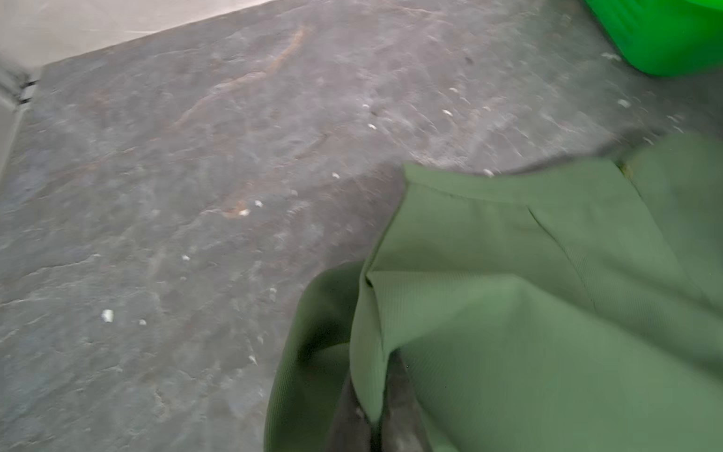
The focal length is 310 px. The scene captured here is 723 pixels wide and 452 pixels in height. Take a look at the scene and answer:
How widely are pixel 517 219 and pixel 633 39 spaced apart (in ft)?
0.61

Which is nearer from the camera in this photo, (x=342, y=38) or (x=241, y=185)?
(x=241, y=185)

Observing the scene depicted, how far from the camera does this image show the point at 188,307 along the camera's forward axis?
26.5 centimetres

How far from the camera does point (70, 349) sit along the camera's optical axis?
0.892ft

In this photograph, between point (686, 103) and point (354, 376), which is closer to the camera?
point (354, 376)

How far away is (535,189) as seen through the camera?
9.48 inches

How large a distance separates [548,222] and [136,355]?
326 millimetres

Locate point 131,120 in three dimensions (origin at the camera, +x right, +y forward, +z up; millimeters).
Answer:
(-250, 348, 110)

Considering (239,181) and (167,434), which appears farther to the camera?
(239,181)

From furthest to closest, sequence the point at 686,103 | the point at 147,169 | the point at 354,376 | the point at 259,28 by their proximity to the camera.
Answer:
the point at 259,28 → the point at 147,169 → the point at 686,103 → the point at 354,376

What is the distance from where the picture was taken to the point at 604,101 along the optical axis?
257 millimetres

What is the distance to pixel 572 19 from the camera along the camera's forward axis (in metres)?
0.29

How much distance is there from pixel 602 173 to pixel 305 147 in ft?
0.82

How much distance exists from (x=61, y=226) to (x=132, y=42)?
9.13 inches

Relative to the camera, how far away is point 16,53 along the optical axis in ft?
1.37

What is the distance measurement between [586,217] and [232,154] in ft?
1.01

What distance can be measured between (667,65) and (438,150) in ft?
0.67

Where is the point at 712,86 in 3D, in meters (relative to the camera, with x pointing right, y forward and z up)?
(0.304, 0.245, 0.112)

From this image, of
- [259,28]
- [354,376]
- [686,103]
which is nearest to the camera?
[354,376]

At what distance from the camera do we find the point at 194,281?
0.893ft

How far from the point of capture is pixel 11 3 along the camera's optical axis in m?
0.37

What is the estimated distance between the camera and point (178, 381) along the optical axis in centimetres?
24.8

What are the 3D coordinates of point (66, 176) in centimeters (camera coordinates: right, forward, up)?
(-30.2, 33.6, 4.9)
